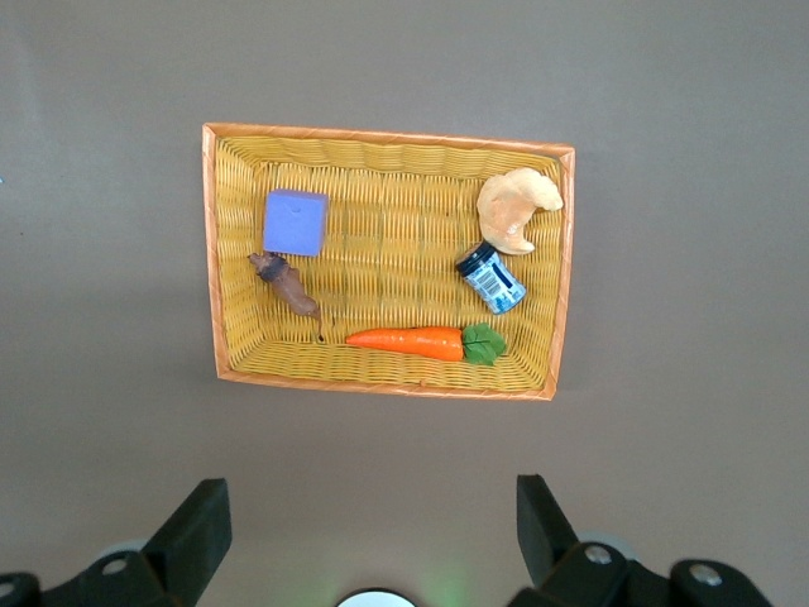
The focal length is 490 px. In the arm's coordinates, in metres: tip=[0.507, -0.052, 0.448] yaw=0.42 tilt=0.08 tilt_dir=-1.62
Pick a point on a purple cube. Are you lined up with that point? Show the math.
Purple cube: pixel (296, 214)
Going straight down, the gripper lands at: (408, 285)
Offset right in the picture ≈ -0.118 m
Offset up in the picture ≈ 0.088 m
Picture right, in the arm's axes = (cos(yaw), sin(yaw)) = (cos(0.42), sin(0.42)) = (0.913, 0.408)
Picture up, in the arm's axes = (-sin(yaw), cos(yaw)) = (-0.408, 0.913)
Move = offset right * picture right + offset up * picture up = -0.118 * (0.913, 0.408) + 0.088 * (-0.408, 0.913) = (-0.144, 0.032) m
New position = tip + move = (0.507, -0.052) + (-0.144, 0.032) = (0.363, -0.020) m
Distance to move = sqrt((-0.144)^2 + 0.032^2) = 0.148 m
Lined up (within 0.02 m)? 0.148 >= 0.02, so no
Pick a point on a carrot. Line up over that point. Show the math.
Carrot: pixel (450, 344)
Going straight down, the gripper lands at: (408, 285)
Offset right in the picture ≈ 0.050 m
Offset up in the picture ≈ -0.066 m
Picture right, in the arm's axes = (cos(yaw), sin(yaw)) = (cos(0.42), sin(0.42)) = (0.913, 0.408)
Picture up, in the arm's axes = (-sin(yaw), cos(yaw)) = (-0.408, 0.913)
Move = offset right * picture right + offset up * picture up = 0.050 * (0.913, 0.408) + (-0.066) * (-0.408, 0.913) = (0.073, -0.040) m
New position = tip + move = (0.507, -0.052) + (0.073, -0.040) = (0.580, -0.092) m
Distance to move = sqrt(0.073^2 + (-0.040)^2) = 0.083 m
Already lined up (within 0.02 m)? 0.083 >= 0.02, so no
